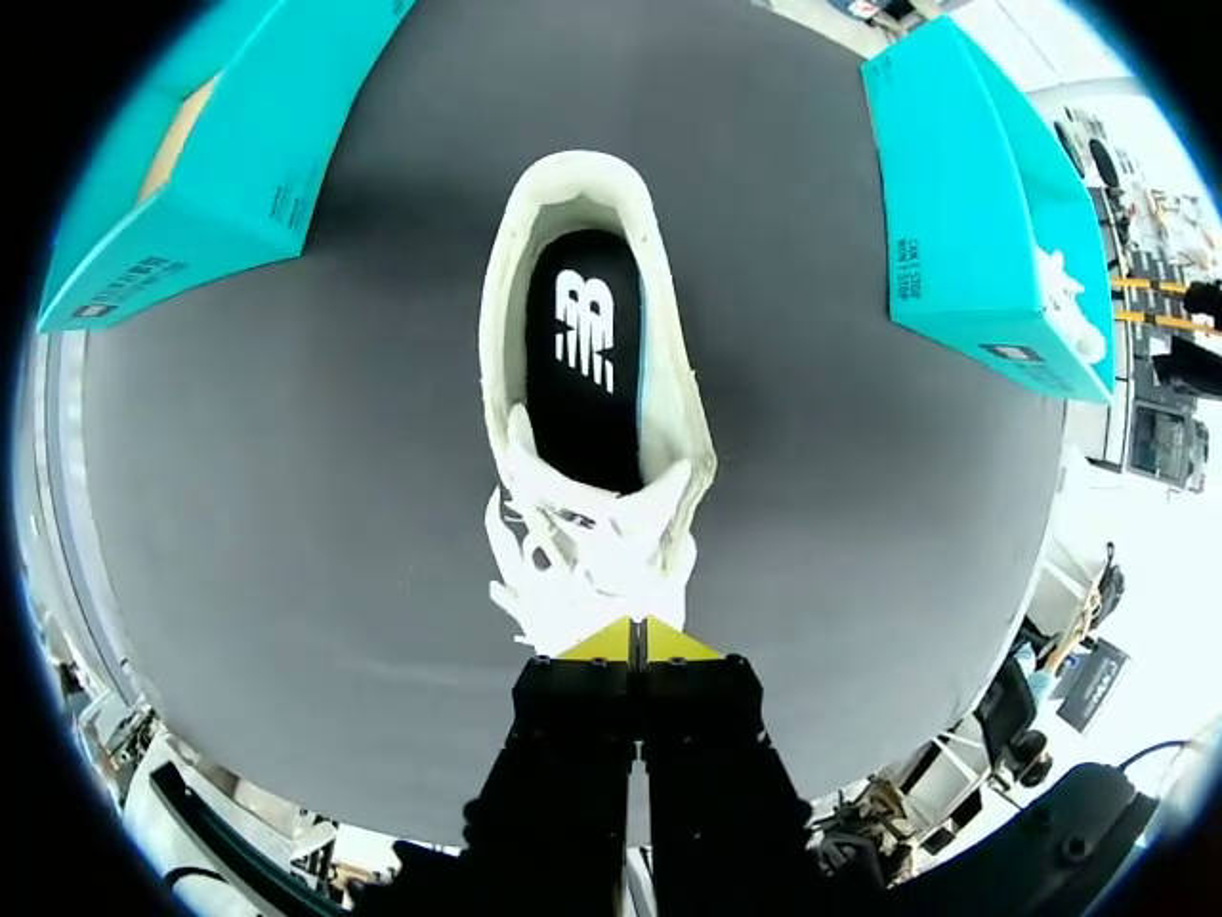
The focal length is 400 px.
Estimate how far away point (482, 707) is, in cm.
25.9
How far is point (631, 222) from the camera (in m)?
0.12
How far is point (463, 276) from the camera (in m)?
0.19
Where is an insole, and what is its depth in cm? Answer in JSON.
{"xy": [583, 297], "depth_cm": 17.5}
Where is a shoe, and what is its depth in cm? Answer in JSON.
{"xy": [600, 440], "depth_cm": 19.8}
